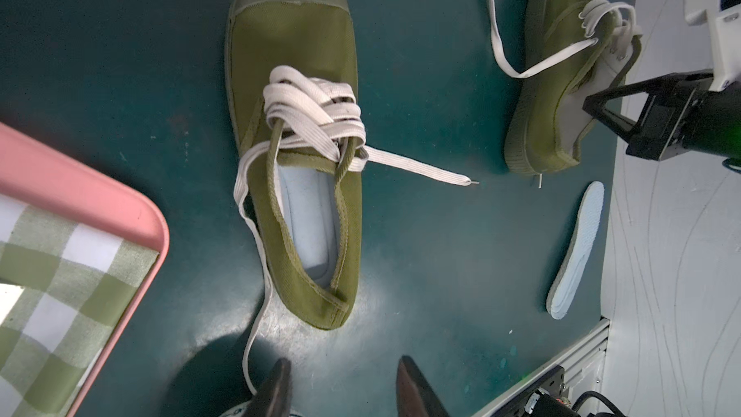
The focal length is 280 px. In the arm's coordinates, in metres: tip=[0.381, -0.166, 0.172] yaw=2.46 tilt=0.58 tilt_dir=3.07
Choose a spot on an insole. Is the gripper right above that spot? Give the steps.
Insole: at (310, 211)
Going straight down, the gripper lands at: (254, 260)
Error right in the picture ≈ 0.043 m
Error up in the picture ≈ 0.039 m
Picture right, in the arm's axes = (cos(yaw), sin(yaw)) = (cos(2.46), sin(2.46)) = (-0.777, 0.630)
Picture up, in the arm's axes = (-sin(yaw), cos(yaw)) = (-0.630, -0.777)
Move = error right × picture right + error up × picture up = 0.043 × (-0.777, 0.630) + 0.039 × (-0.630, -0.777) = (-0.058, -0.003) m
Goal = tip + move = (0.381, -0.166) + (-0.058, -0.003) = (0.323, -0.169) m
Length of the move = √((-0.058)² + (-0.003)²) = 0.058 m
Lined up (within 0.02 m)? 0.058 ≥ 0.02, so no
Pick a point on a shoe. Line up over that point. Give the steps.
Shoe: at (578, 29)
Going straight down, the gripper lands at: (254, 260)
Error right in the picture ≈ 0.333 m
Error up in the picture ≈ 0.211 m
Picture right, in the arm's axes = (cos(yaw), sin(yaw)) = (cos(2.46), sin(2.46)) = (-0.777, 0.630)
Picture up, in the arm's axes = (-sin(yaw), cos(yaw)) = (-0.630, -0.777)
Move = error right × picture right + error up × picture up = 0.333 × (-0.777, 0.630) + 0.211 × (-0.630, -0.777) = (-0.392, 0.046) m
Goal = tip + move = (0.381, -0.166) + (-0.392, 0.046) = (-0.011, -0.120) m
Length of the move = √((-0.392)² + 0.046²) = 0.395 m
Lined up already (within 0.02 m)? 0.395 ≥ 0.02, so no
